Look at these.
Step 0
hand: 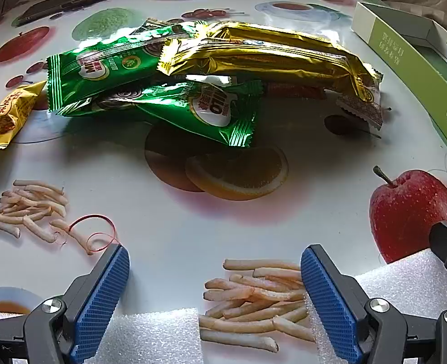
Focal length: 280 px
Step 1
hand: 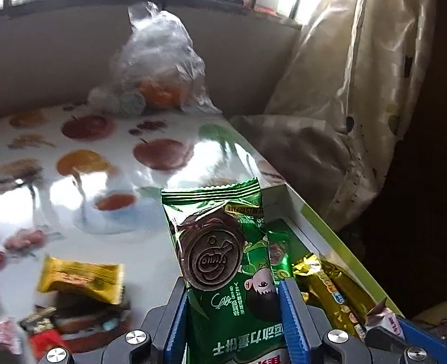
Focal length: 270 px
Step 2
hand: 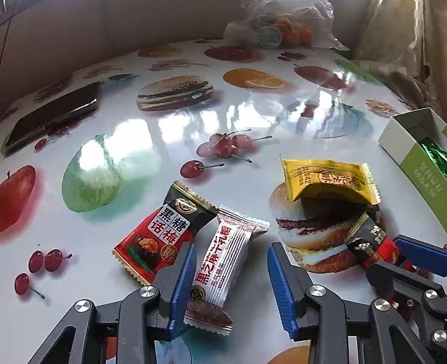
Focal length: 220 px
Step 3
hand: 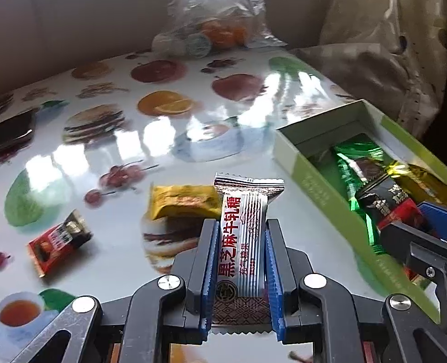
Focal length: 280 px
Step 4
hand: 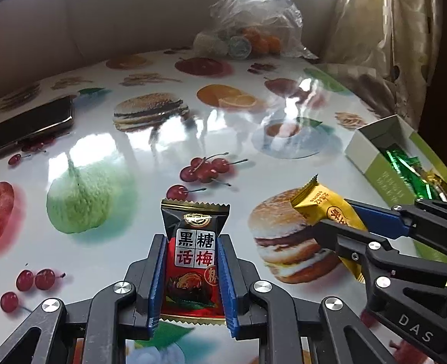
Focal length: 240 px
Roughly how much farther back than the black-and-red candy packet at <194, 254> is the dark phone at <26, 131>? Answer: 10.6 cm
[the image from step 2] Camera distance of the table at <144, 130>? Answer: 20.4 cm
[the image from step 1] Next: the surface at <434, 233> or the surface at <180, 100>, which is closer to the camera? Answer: the surface at <180, 100>
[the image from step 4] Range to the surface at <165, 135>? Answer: 24.4 cm
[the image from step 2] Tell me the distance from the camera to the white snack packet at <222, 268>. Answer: 11.0 cm
